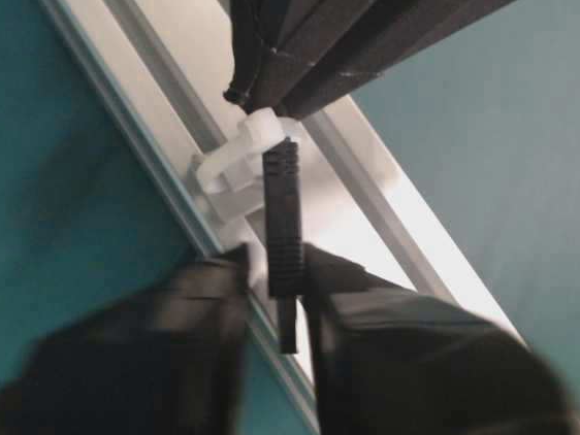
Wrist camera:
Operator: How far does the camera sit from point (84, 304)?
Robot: 18.3 cm
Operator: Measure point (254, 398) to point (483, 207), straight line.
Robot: 9.8 cm
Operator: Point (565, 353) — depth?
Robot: 20.7 cm
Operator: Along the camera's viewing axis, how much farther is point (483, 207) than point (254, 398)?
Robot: 3.5 cm
